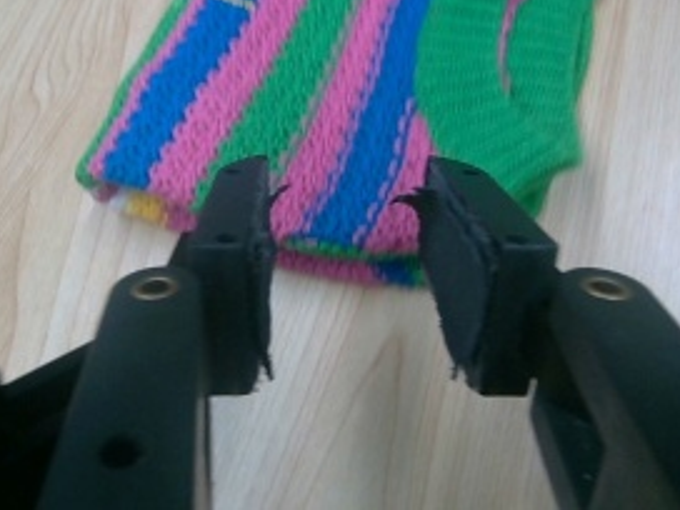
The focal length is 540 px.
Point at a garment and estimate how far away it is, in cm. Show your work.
Pixel: (371, 41)
Endpoints: (156, 30), (573, 112)
Size in pixels = sqrt((573 - 156)**2 + (112 - 30)**2) = 425 px
Real size ~ 12.6 cm
Distance = focal length * real size / size in pixels = 540 * 12.6 / 425 = 16.0 cm
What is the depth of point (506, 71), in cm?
15.6
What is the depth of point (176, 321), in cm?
6.9
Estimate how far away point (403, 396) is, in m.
0.135
